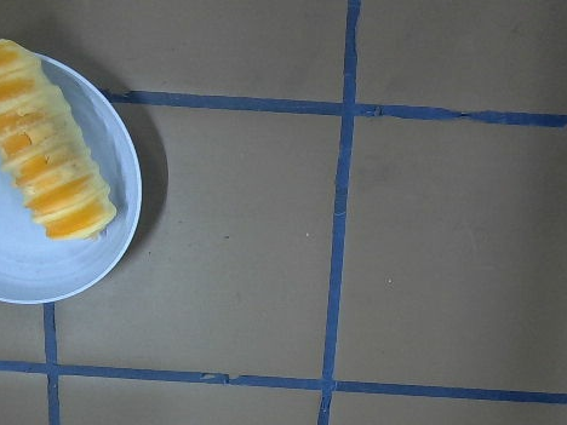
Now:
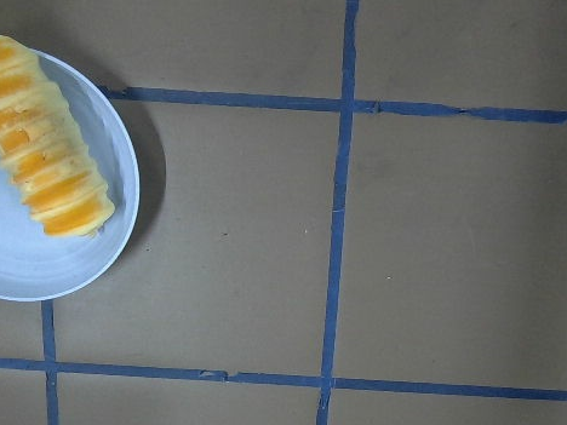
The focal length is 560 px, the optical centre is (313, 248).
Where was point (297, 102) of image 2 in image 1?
[298, 105]
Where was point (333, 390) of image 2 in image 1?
[334, 393]
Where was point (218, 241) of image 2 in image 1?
[220, 244]
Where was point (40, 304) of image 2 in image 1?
[42, 307]
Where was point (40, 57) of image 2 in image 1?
[43, 61]
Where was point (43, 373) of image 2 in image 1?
[44, 376]
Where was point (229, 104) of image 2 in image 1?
[231, 108]
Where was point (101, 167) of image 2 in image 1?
[102, 170]
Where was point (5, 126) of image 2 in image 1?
[7, 129]
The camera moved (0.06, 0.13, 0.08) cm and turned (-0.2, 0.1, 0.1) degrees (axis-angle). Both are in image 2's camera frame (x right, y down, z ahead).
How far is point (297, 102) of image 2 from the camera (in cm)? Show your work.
In image 1: (298, 105)
Lens distortion: small
Without the rotation = (298, 105) rotated by (0.2, -0.1, -0.1) degrees = (297, 103)
Shift in y = 103 − 102 = 1 px, too small to triangulate
Estimated depth ≈ 44.6 cm
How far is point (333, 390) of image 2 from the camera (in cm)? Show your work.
In image 1: (334, 393)
Lens distortion: small
Without the rotation = (334, 393) rotated by (0.2, -0.1, -0.1) degrees = (333, 391)
Shift in y = 391 − 390 = 1 px, too small to triangulate
Estimated depth ≈ 50.3 cm
